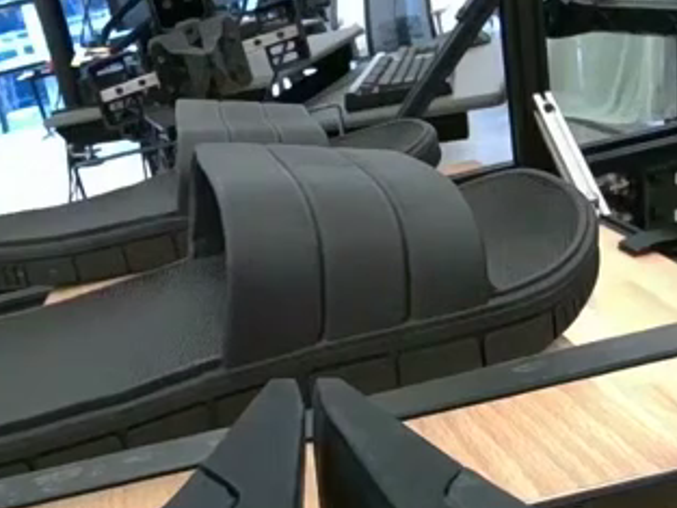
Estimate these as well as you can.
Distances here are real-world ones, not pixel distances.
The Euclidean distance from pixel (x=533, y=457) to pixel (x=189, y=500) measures 14 cm.
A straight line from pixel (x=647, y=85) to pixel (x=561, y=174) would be 340 cm long.
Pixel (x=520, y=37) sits 77 cm from the camera.
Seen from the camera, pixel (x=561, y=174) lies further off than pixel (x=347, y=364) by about 58 cm.
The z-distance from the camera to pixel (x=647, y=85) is 382 cm.
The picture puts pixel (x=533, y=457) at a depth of 19 cm.
